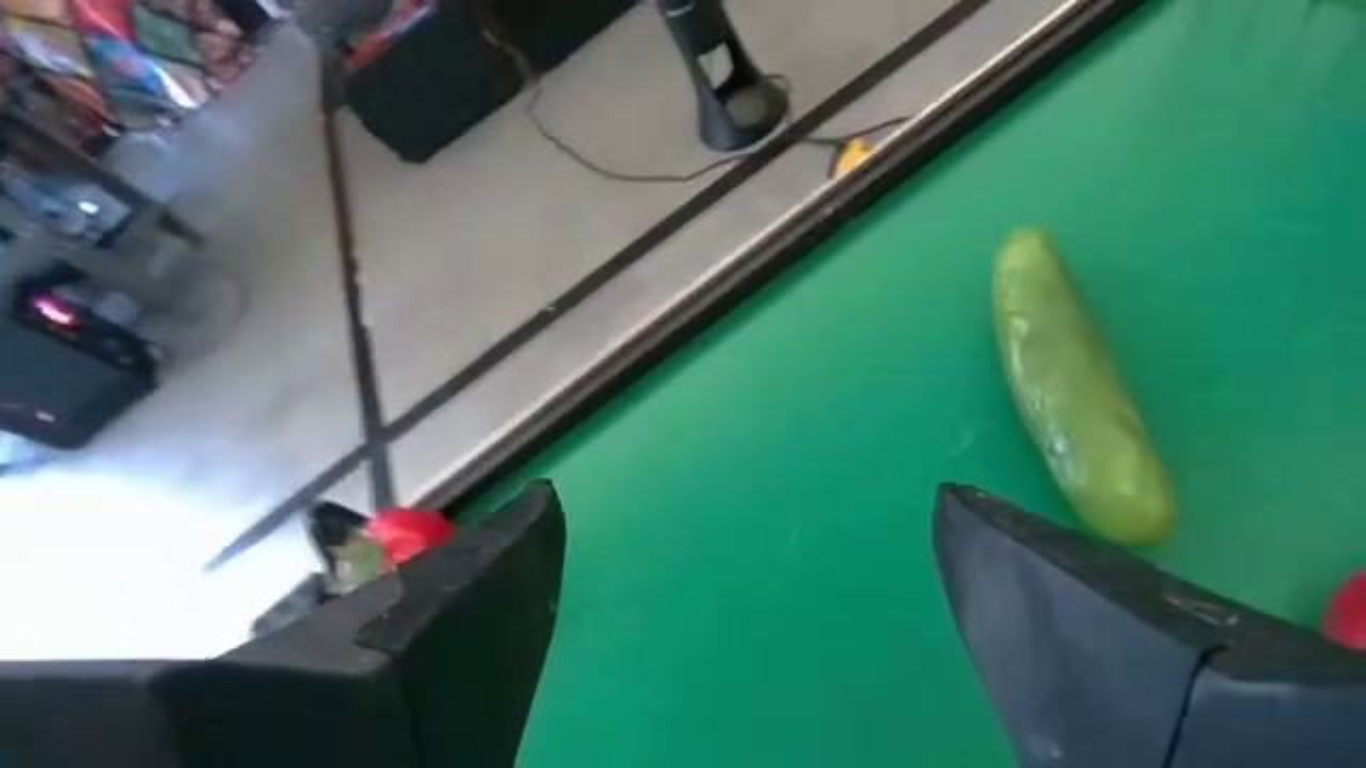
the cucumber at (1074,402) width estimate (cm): 4.3
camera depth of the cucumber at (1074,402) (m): 0.291
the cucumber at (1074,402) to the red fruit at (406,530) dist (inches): 13.9
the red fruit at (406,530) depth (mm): 400
